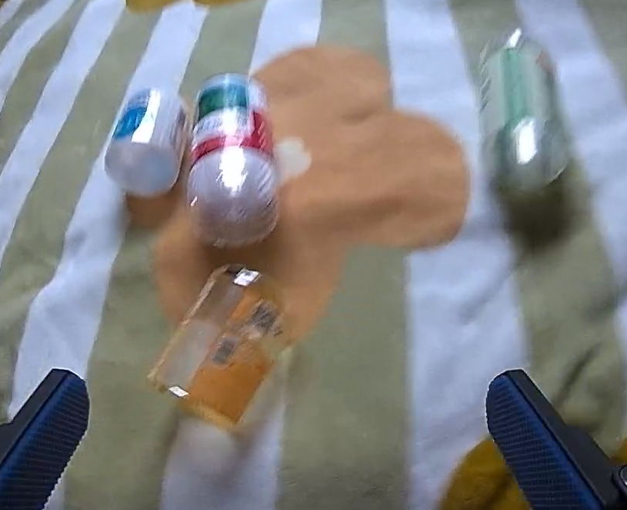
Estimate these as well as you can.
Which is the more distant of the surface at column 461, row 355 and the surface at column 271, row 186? Farther: the surface at column 271, row 186
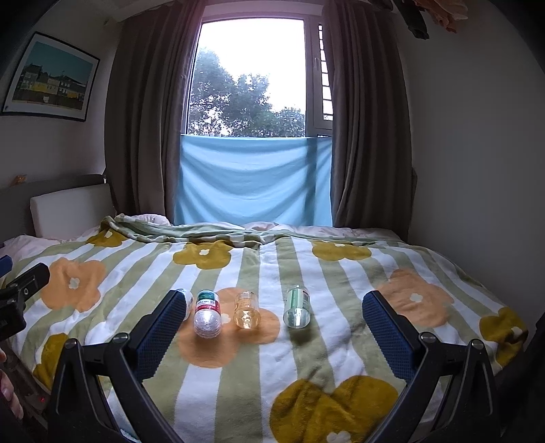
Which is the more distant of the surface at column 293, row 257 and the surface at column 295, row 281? Farther: the surface at column 293, row 257
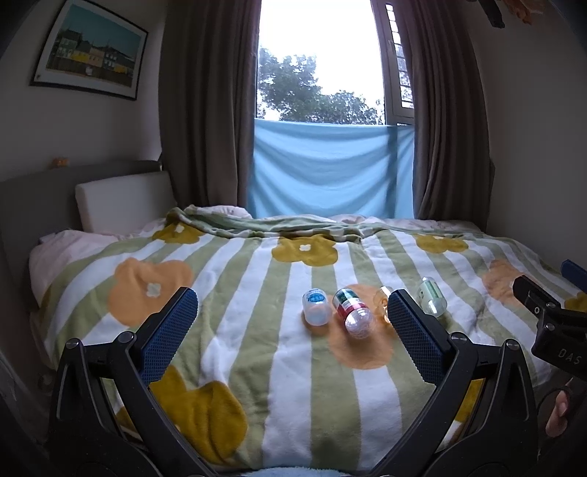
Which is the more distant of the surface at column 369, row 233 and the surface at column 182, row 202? Farther: the surface at column 182, row 202
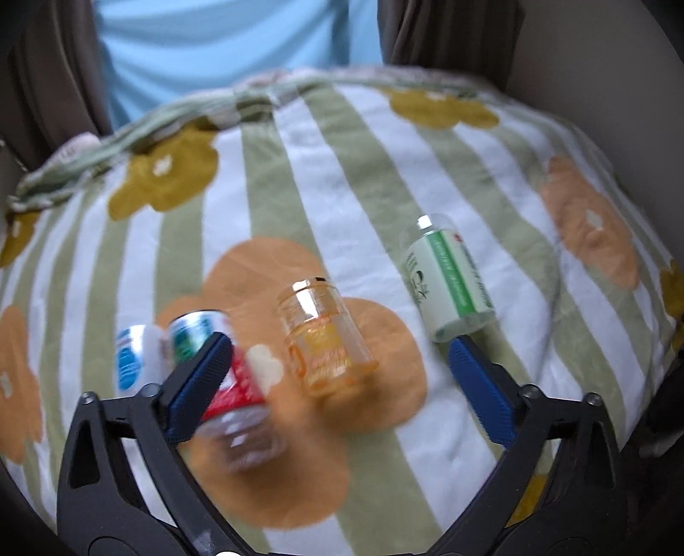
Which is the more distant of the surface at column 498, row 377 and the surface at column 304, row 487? Farther: the surface at column 304, row 487
